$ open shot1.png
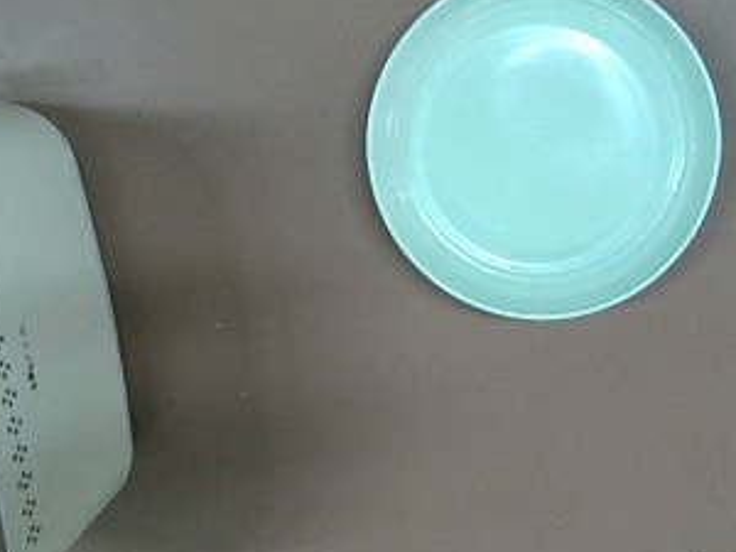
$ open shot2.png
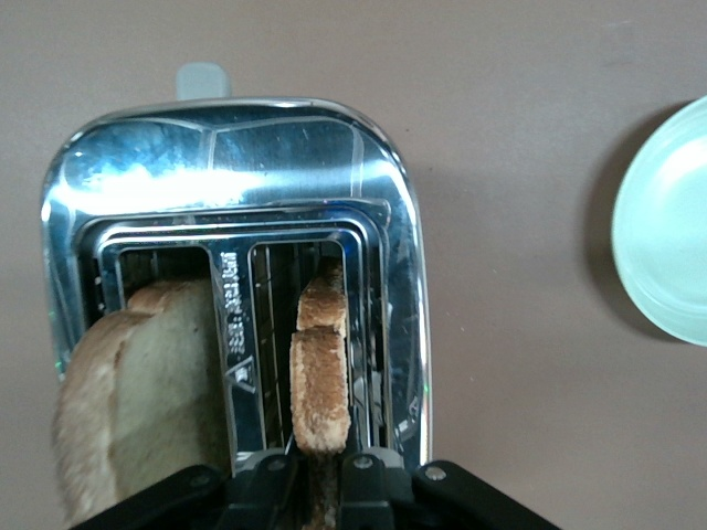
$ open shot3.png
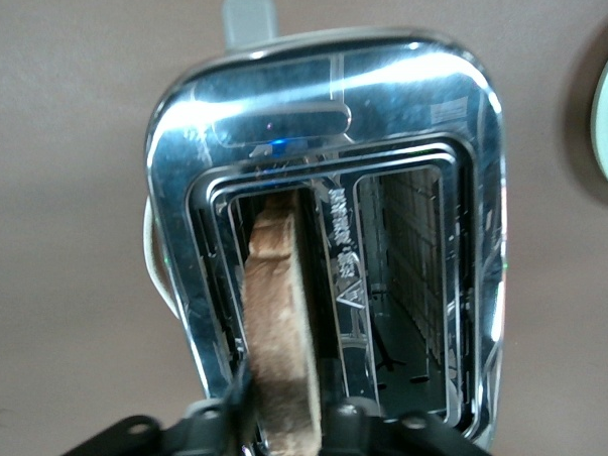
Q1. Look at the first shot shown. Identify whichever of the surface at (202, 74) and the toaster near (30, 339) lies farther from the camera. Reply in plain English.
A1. The surface at (202, 74) is deeper.

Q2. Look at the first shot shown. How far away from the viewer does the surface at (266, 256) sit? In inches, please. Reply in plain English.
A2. 22.7 inches from the camera.

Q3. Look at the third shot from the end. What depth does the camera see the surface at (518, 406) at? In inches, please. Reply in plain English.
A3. The camera is 22.8 inches from the surface at (518, 406).

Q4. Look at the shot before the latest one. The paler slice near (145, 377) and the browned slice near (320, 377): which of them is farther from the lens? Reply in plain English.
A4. The paler slice is the more distant one.

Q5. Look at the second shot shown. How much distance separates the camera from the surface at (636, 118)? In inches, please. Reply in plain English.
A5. Depth: 13.0 inches.

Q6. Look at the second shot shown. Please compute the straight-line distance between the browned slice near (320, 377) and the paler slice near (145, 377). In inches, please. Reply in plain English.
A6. 2.6 inches

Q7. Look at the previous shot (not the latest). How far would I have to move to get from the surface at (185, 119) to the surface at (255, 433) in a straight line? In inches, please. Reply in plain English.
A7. Looks like 5.0 inches.

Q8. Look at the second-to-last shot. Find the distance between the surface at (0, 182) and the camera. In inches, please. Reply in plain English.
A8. 13.3 inches, roughly.

